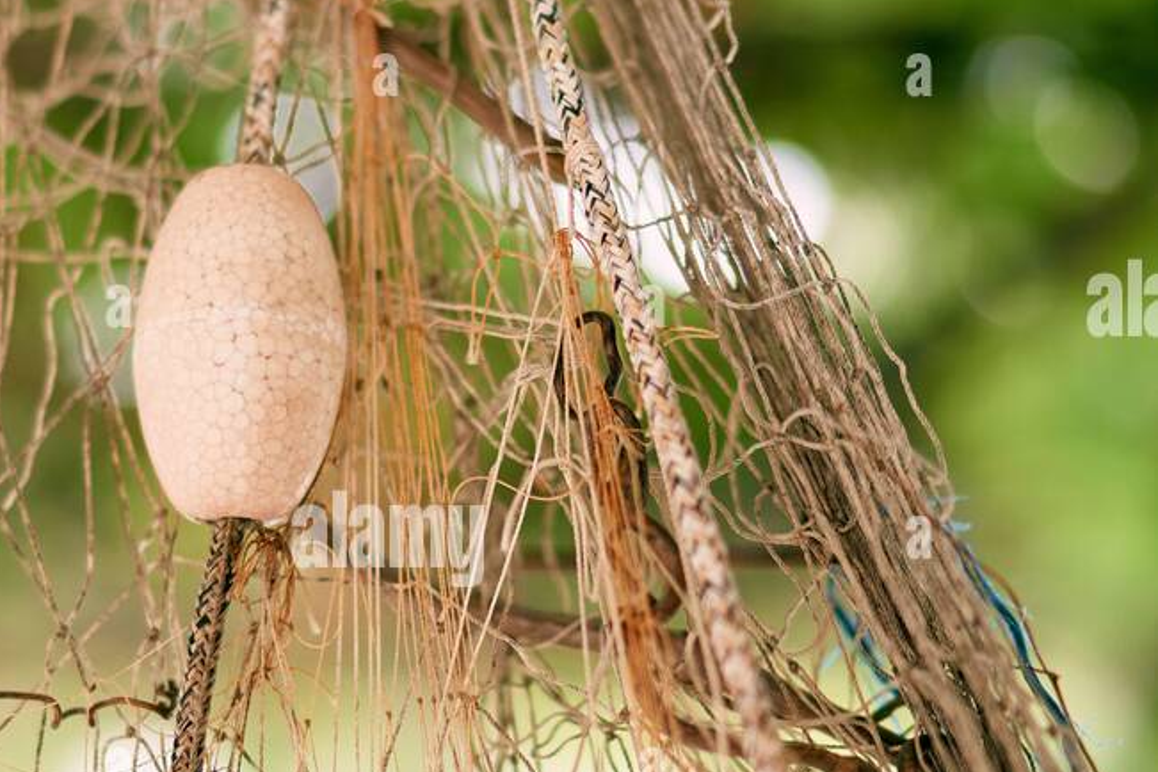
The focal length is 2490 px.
> How far is the oval buoy at <239, 347> away from the point at <370, 349>?
[A] 63 millimeters [B] 34 millimeters [C] 115 millimeters [D] 18 millimeters
A
> How far is the point at <308, 580> away from the point at <235, 402>?
[A] 21 millimeters [B] 36 millimeters [C] 63 millimeters [D] 110 millimeters
C
> Let me know the depth of the oval buoy.
[A] 314 millimeters [B] 665 millimeters
B
> camera to the point at <370, 349> distance pls
[A] 442 millimeters [B] 717 millimeters
B
> What is the distance between the camera and the point at <376, 216>?
[A] 732 millimeters [B] 1556 millimeters
A
> Tell me the distance from the camera to the point at <308, 580>.
[A] 405 millimeters [B] 235 millimeters [C] 701 millimeters [D] 1211 millimeters
C
